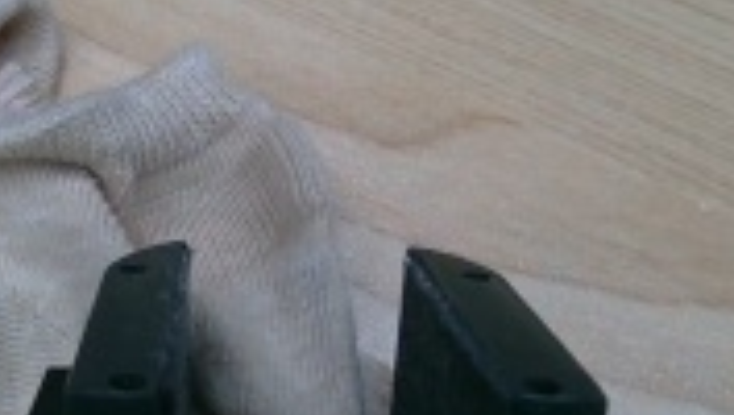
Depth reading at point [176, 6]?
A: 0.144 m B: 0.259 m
A
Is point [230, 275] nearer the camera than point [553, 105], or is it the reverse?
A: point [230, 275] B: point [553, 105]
A
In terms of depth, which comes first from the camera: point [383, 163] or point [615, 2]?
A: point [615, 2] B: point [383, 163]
B
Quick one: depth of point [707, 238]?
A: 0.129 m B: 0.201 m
A
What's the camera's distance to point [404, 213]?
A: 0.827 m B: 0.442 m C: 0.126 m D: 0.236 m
C
